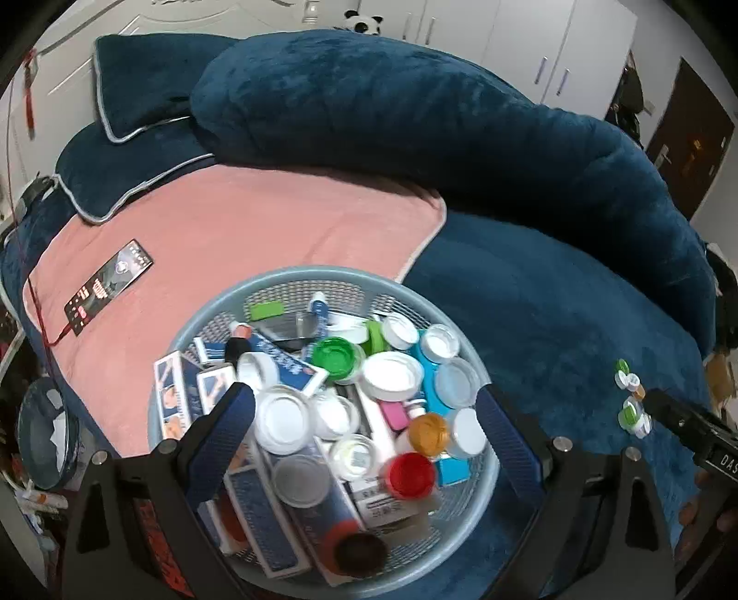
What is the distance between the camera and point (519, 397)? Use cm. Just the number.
27.4
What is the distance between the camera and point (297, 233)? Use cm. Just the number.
37.8
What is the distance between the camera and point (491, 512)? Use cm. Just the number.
19.7
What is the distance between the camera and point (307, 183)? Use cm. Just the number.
48.3
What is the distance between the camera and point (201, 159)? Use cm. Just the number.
45.1
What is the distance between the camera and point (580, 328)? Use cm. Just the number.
36.7
